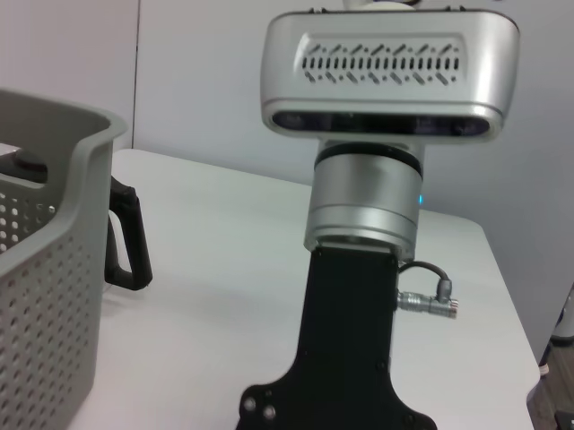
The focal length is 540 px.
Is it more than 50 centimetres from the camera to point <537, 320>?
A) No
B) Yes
B
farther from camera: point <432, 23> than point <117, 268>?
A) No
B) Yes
A
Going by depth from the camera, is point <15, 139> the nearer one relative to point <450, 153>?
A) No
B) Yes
B
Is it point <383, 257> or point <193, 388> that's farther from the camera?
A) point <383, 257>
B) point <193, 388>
B
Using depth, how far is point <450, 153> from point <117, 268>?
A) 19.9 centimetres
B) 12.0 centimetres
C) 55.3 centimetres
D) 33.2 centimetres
C
